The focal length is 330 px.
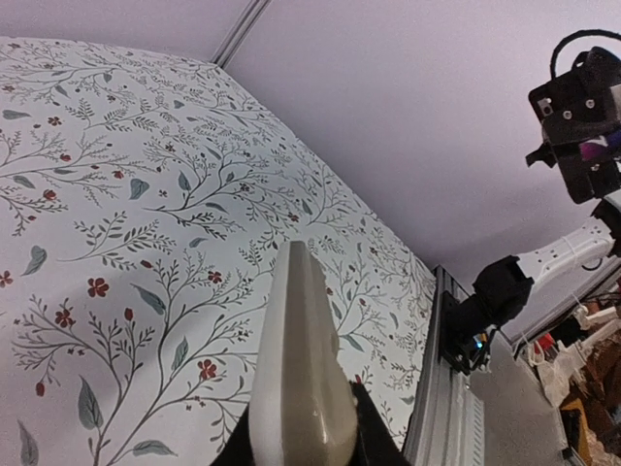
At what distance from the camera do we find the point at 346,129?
0.699 meters

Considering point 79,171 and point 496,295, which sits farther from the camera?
point 496,295

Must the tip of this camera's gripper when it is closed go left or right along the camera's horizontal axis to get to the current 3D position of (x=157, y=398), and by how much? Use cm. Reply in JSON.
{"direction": "left", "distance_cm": 9.4}

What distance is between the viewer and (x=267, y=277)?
32.4 centimetres

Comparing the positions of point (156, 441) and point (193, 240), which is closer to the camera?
point (156, 441)

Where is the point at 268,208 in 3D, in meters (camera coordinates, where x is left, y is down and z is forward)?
(0.049, -0.026, 0.413)

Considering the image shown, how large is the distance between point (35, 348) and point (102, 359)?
4.4 cm

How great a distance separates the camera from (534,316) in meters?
0.646

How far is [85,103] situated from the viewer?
0.312m

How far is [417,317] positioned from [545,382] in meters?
0.537

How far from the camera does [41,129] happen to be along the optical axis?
0.242 m

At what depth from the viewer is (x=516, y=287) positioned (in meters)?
0.424

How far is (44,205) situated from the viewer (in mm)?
202

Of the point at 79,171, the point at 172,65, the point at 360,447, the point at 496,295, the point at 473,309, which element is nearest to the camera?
the point at 360,447

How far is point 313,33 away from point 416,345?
2.195 feet

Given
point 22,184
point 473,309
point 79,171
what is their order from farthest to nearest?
point 473,309 > point 79,171 > point 22,184

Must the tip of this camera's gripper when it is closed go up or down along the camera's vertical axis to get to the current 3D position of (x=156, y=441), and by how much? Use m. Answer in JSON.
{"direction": "down", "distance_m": 0.073}

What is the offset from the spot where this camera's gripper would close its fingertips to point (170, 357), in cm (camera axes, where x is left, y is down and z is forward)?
(9.3, 3.5, 10.6)

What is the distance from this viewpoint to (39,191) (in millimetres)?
205

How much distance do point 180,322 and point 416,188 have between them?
1.911ft

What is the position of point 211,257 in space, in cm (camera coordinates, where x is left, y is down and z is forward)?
(8.8, 2.6, 29.2)

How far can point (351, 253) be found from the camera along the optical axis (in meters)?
0.475

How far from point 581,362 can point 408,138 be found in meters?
0.884

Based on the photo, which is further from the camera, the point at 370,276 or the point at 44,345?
the point at 370,276

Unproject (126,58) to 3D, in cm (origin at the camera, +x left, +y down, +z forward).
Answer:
(30.7, -28.8, 45.3)

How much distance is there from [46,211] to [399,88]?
650 millimetres

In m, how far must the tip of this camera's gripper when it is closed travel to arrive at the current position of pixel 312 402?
0.042
